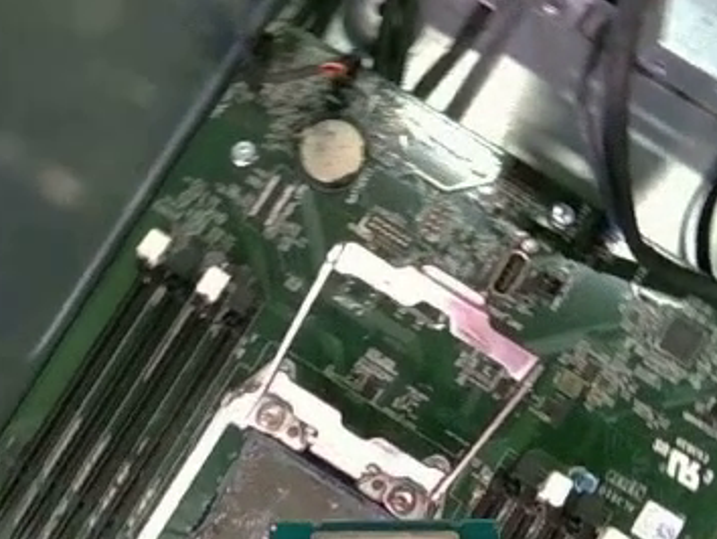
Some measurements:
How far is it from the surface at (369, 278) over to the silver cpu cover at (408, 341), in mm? 23 millimetres
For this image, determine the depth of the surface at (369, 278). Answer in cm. 24.9 centimetres
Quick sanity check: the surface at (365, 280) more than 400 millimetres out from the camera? no
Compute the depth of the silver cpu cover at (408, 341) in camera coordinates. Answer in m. 0.247 metres
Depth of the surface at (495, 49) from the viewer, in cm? 27.7 centimetres
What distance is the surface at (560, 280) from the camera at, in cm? 24.9 centimetres
